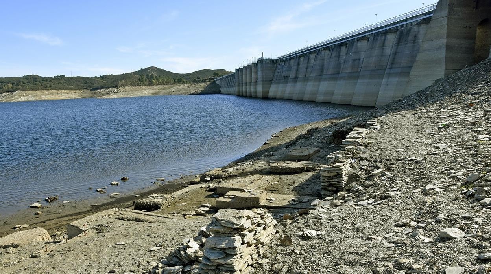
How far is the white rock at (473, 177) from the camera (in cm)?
774.0
